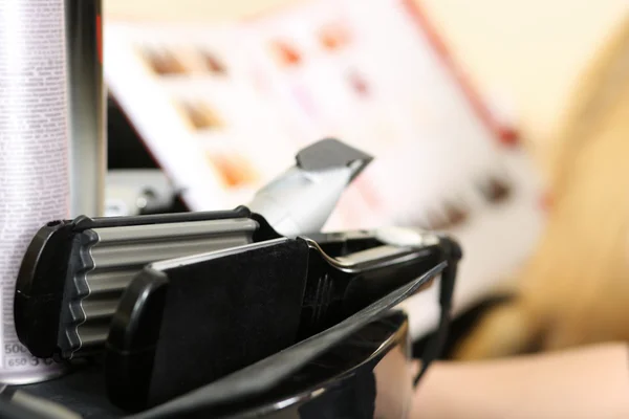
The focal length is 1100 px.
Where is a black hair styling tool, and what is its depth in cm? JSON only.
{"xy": [124, 246], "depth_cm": 46.8}
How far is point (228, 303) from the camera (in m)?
0.447
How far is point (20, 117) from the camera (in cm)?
47.9
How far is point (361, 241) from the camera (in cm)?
57.4
